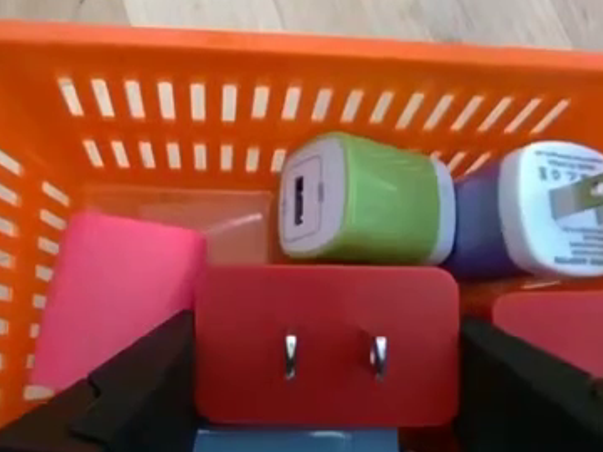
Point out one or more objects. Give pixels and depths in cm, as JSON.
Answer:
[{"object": "red block", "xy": [325, 345], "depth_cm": 9.3}, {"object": "purple-and-white cube", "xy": [550, 210], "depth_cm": 11.7}, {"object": "green cube", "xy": [364, 200], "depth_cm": 11.7}]

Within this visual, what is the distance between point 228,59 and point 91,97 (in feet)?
0.11

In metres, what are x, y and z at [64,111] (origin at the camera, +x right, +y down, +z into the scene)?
(-0.054, -0.026, 0.119)

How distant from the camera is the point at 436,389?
0.306ft

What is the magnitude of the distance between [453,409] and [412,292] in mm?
21

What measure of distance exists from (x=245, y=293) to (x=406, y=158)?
0.180ft

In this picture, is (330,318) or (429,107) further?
(429,107)

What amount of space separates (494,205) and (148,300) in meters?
0.08

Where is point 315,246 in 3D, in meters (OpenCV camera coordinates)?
(0.003, 0.005, 0.120)

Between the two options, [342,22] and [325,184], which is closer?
[325,184]

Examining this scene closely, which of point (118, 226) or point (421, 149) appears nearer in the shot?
point (118, 226)

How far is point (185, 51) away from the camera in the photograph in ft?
0.35

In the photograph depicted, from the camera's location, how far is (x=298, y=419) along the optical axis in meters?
0.09

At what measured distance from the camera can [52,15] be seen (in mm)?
162

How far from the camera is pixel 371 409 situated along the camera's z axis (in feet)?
0.30

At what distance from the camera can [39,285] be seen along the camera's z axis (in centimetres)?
12.9

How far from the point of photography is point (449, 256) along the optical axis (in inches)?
5.14

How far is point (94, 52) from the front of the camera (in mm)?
104
